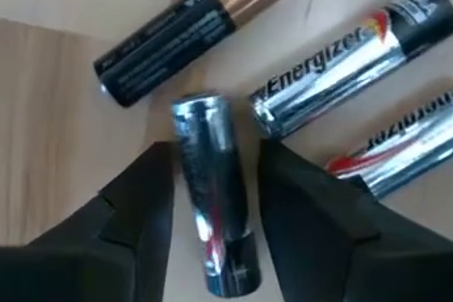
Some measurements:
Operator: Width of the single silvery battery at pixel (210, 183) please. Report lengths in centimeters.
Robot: 1.2
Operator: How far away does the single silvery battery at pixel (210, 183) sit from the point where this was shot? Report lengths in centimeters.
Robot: 8.9
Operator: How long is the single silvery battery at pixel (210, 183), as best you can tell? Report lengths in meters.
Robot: 0.045
